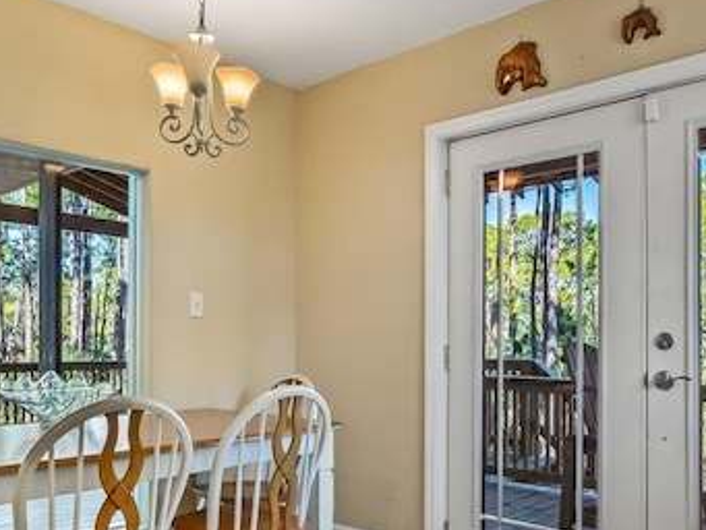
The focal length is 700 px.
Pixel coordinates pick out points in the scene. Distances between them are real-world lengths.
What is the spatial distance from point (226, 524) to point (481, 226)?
5.40ft

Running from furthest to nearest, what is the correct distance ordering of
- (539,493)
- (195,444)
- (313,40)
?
(313,40), (539,493), (195,444)

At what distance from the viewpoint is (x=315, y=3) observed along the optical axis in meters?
2.97

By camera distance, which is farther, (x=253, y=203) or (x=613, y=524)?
(x=253, y=203)

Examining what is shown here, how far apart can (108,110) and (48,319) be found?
94 centimetres

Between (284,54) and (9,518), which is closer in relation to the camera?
(9,518)

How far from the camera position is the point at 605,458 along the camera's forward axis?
260cm

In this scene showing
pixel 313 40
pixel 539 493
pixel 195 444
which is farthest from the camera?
pixel 313 40

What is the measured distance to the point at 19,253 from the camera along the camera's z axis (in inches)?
116

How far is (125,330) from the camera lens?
3203 mm

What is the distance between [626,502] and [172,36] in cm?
275

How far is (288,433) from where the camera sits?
8.54ft

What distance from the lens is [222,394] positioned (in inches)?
135

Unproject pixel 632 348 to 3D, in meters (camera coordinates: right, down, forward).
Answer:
(1.03, 0.31, 2.57)

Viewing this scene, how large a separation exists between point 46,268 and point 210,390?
0.93 m

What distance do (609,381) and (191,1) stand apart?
87.7 inches

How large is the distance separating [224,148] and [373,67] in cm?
83

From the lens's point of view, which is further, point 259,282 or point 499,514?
point 259,282

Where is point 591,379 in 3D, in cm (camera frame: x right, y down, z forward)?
(92, 45, 269)

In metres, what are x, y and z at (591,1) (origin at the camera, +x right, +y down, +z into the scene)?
(0.90, -0.99, 2.79)

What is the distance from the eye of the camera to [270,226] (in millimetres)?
3747

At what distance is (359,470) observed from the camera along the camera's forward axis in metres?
3.41

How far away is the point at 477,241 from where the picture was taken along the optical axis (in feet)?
10.2
